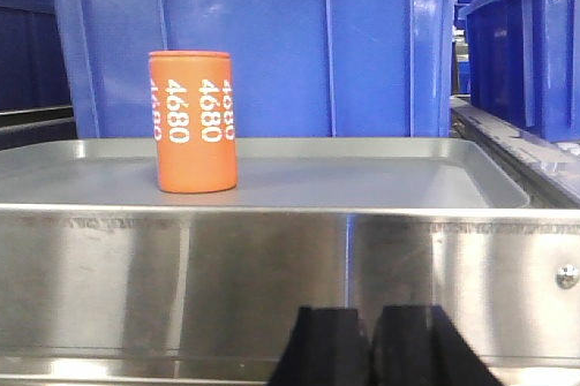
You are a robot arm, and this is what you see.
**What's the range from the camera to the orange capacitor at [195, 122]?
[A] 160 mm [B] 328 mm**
B

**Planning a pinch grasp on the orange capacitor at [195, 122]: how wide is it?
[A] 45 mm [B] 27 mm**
A

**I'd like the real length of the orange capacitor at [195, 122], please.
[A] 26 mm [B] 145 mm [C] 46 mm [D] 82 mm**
D

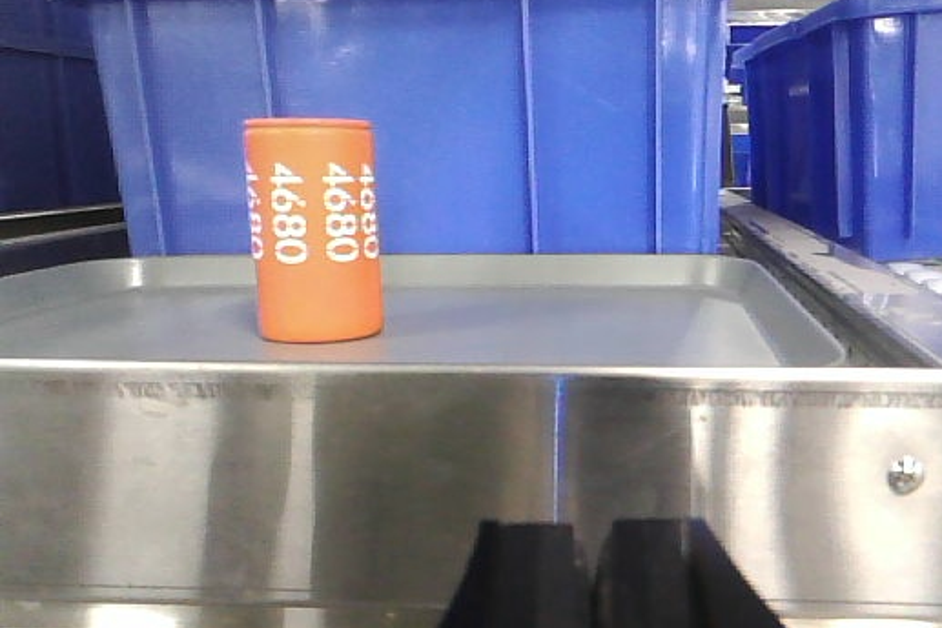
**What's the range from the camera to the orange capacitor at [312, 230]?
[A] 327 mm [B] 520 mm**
A

